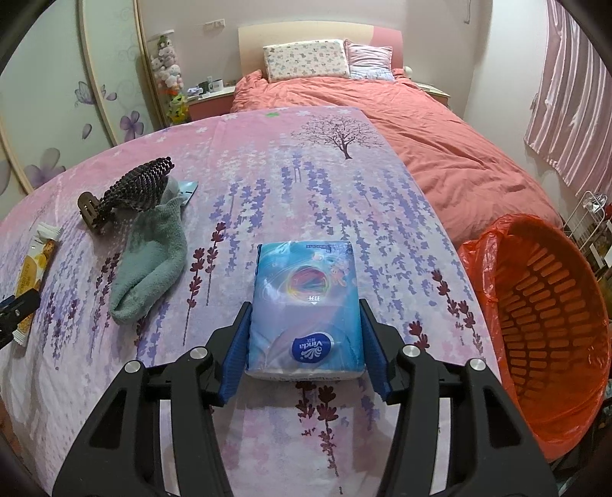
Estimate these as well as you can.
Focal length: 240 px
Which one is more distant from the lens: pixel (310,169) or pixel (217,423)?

pixel (310,169)

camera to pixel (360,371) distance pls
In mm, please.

92 mm

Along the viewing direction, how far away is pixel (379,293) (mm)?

134 mm

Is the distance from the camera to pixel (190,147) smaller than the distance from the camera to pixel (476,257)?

no

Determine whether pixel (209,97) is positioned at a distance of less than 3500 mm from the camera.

yes

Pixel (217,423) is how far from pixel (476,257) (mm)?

229 mm

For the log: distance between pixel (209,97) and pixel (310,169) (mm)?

1866 mm

